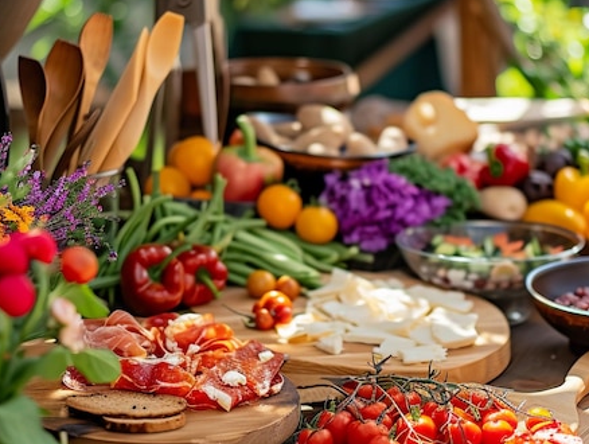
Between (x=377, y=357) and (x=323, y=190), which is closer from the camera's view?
(x=377, y=357)

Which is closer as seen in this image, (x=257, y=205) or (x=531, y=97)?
(x=257, y=205)

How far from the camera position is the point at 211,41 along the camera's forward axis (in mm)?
2973

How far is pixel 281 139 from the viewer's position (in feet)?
10.1

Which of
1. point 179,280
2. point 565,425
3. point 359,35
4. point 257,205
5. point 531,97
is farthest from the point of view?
point 359,35

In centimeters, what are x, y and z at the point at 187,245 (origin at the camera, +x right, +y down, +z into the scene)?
(-23, 5, 249)

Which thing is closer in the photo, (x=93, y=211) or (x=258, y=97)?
(x=93, y=211)

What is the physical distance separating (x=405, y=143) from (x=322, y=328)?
0.94 metres

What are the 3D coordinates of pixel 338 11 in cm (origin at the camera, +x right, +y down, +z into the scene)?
(26, -125, 680)

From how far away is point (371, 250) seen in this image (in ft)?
9.02

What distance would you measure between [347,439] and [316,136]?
131 cm

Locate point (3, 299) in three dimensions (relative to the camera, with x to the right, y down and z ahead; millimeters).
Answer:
(-314, 83, 1237)

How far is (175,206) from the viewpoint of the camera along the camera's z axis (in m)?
2.63

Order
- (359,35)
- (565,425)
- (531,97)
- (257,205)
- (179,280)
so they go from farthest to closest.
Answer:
(359,35) > (531,97) > (257,205) > (179,280) > (565,425)

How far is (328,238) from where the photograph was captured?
9.15 ft

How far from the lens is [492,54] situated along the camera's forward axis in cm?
473

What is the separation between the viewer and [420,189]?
9.28ft

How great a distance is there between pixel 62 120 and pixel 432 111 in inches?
48.5

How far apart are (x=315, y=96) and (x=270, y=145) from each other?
11.8 inches

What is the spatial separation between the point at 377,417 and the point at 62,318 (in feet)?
2.17

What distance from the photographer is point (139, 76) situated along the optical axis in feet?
7.68

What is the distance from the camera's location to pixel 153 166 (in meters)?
2.82

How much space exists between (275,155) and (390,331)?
2.69 feet
